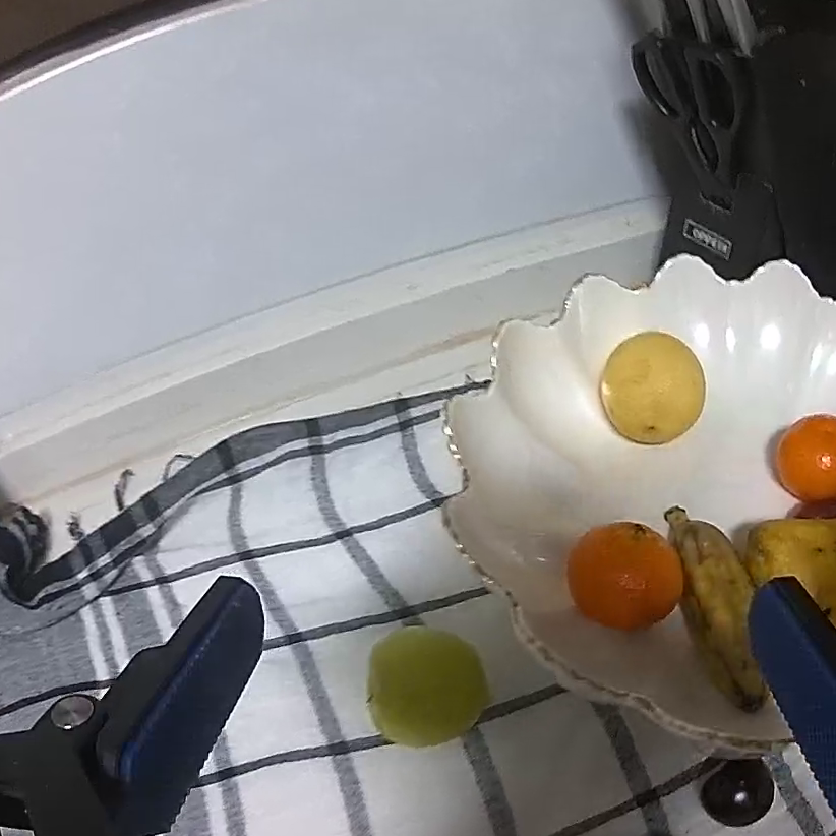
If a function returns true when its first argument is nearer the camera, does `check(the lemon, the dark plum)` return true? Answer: no
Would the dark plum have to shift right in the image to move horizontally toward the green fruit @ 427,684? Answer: no
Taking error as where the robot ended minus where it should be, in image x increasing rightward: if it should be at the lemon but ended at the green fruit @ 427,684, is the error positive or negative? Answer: negative
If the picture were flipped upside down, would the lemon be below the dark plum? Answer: yes
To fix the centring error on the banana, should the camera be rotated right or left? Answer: right
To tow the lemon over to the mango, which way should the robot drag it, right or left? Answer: right
